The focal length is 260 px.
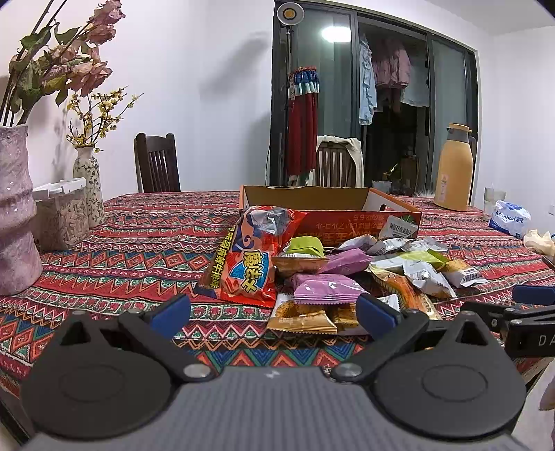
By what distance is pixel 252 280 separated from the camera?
0.295m

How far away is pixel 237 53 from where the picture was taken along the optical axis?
1.771 m

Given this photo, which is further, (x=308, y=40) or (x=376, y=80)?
(x=376, y=80)

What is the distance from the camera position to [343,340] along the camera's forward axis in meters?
0.229

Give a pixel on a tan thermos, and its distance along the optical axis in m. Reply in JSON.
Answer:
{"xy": [454, 170], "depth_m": 0.720}

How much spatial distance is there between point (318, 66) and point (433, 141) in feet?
4.515

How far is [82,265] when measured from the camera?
33.6cm

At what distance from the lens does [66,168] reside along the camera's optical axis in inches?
19.61

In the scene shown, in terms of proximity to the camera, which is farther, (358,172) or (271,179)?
(271,179)

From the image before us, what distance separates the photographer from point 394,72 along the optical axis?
2402mm

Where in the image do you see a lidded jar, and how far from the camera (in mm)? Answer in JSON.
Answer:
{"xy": [62, 215], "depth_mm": 363}

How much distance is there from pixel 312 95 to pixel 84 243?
5.313ft

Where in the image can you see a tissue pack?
(508, 219)

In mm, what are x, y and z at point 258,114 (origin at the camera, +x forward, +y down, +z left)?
(1975, -958, 127)

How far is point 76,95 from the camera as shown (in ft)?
1.462

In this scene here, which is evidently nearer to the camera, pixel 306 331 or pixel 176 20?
pixel 306 331

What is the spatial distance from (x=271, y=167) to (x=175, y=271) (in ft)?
6.081

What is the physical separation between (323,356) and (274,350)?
0.147 feet

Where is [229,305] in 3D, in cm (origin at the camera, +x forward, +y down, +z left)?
(27.8, 8.2, 5.0)

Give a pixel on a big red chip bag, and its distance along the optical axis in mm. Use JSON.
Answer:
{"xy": [250, 260], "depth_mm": 313}

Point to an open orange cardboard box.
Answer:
(330,205)

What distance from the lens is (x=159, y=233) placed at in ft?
1.588
